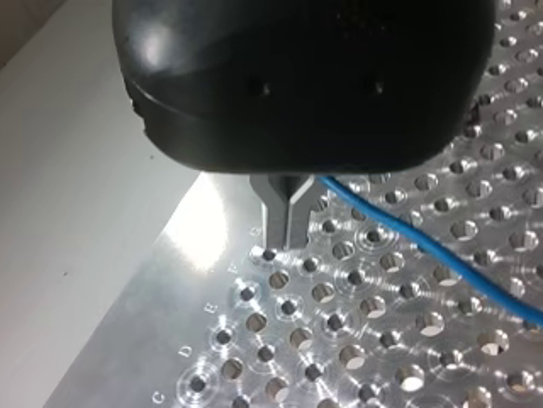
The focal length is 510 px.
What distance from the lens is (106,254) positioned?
4.319 feet

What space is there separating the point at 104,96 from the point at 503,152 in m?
1.793

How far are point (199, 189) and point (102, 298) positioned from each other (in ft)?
3.471

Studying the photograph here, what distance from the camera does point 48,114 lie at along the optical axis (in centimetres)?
188.1

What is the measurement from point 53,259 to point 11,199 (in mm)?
384

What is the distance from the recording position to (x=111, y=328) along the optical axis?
0.224m

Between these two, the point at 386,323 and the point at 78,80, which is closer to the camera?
the point at 386,323

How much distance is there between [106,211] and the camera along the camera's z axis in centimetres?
142.1

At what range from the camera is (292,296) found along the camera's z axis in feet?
0.671

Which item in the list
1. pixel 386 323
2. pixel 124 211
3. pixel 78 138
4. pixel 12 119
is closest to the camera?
pixel 386 323

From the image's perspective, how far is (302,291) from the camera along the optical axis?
0.671ft

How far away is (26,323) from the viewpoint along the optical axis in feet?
4.120

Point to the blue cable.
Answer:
(440, 255)

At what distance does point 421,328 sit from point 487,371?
0.079ft

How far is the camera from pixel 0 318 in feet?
4.255

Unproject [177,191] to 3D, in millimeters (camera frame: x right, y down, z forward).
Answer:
(-254, -34, 1380)

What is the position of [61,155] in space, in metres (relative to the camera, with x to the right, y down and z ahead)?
(-0.692, -0.160, 1.679)

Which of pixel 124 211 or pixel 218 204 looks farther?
pixel 124 211
